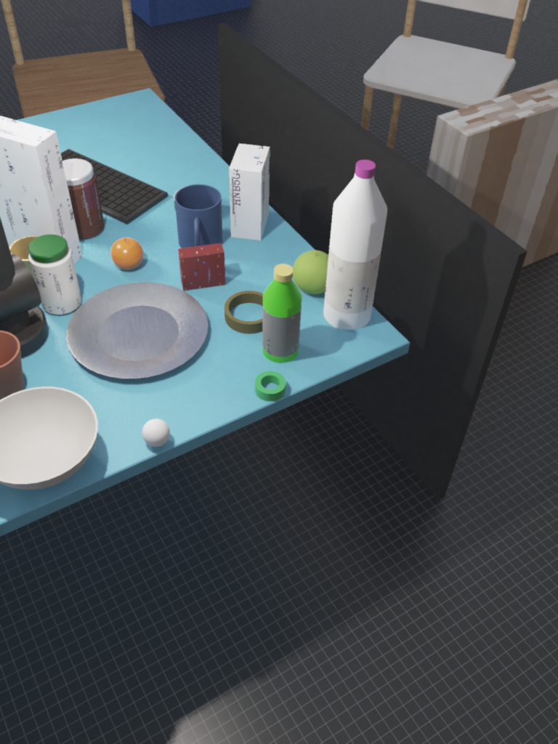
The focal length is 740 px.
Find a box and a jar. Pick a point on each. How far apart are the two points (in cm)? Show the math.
Box: pixel (249, 191), depth ≈ 143.5 cm
Jar: pixel (84, 197), depth ≈ 143.3 cm
Gap in the image plane ≈ 32.1 cm
Depth gap = 143.5 − 143.3 = 0.2 cm
Distance = √(gap in the image plane² + depth gap²) = √(32.1² + 0.2²) = 32.1 cm
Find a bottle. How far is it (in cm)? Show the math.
Pixel: (354, 251)
Edge pixels: (330, 242), (381, 247)
Apparent size = √((381 − 330)² + (247 − 242)²) = 51 px
Physical size ≈ 8.6 cm
Depth = focal length × physical size / apparent size = 740 × 8.6 / 51 = 124.8 cm
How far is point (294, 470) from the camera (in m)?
1.930
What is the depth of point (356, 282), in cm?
126.0
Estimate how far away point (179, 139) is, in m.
1.782
